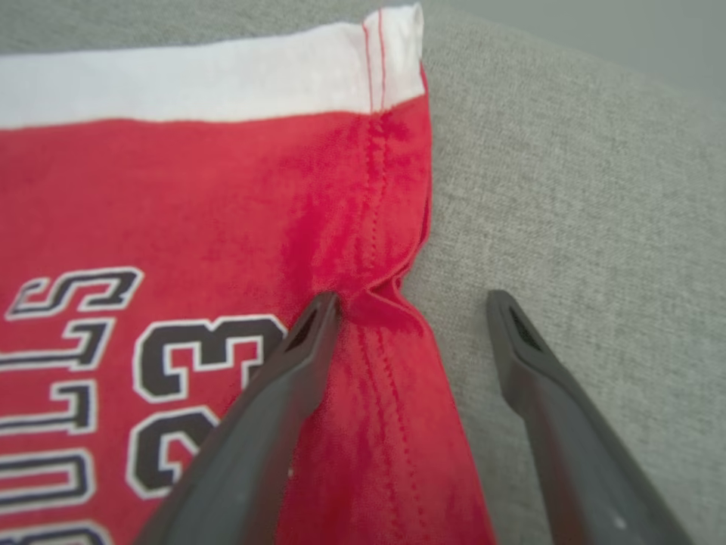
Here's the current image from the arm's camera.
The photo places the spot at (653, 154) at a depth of 12.2 centimeters.
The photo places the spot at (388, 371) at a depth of 9.0 centimeters.
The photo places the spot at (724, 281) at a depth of 10.4 centimeters.
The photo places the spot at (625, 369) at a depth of 9.3 centimeters.
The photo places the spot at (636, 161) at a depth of 12.0 centimeters.
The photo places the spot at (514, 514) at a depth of 8.1 centimeters.
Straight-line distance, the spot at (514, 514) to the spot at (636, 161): 11.7 centimeters.
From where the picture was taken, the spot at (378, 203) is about 10.8 centimeters away.
